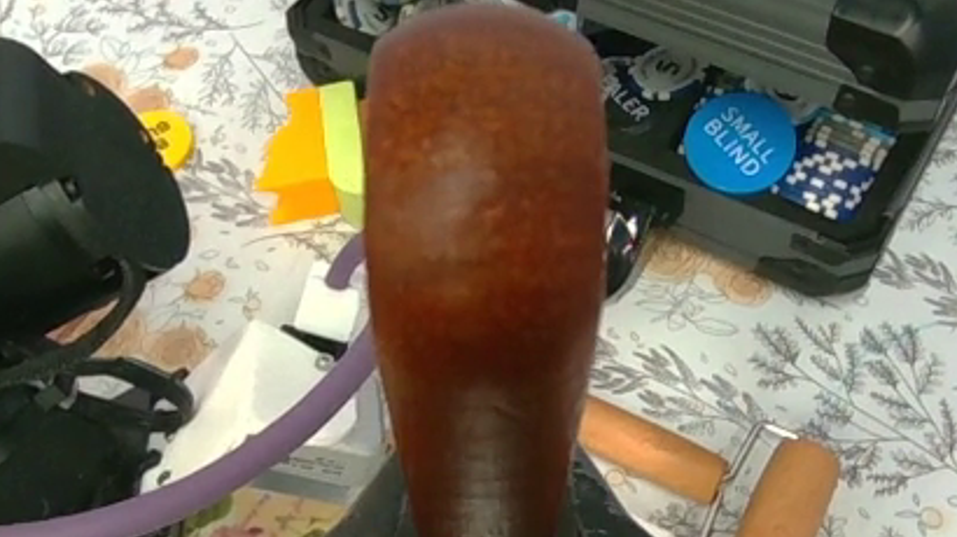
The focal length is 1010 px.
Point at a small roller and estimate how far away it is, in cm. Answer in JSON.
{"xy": [645, 449], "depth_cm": 42.9}
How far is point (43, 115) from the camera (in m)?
0.228
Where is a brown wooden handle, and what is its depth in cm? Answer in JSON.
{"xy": [486, 106], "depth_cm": 6.1}
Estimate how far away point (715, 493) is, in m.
0.424
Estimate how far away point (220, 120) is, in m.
0.584
